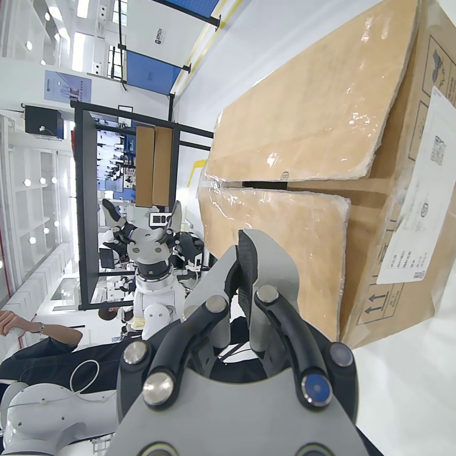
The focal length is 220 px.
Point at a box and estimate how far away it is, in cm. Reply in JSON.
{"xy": [381, 116], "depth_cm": 11.2}
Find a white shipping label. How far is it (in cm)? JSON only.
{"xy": [446, 129], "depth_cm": 13.7}
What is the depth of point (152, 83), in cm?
279.8
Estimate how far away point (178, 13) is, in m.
1.843
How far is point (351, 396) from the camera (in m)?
0.058
